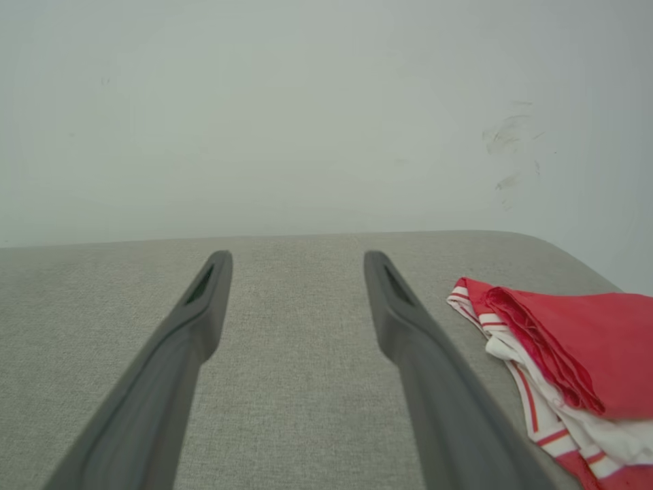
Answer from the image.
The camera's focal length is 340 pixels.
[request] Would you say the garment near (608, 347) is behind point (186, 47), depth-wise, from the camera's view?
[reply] no
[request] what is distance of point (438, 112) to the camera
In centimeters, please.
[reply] 60.8
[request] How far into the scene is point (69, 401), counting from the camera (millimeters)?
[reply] 231
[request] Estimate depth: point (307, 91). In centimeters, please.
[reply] 58.7
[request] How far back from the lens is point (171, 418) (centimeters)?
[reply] 6.2
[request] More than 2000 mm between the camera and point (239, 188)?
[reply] no
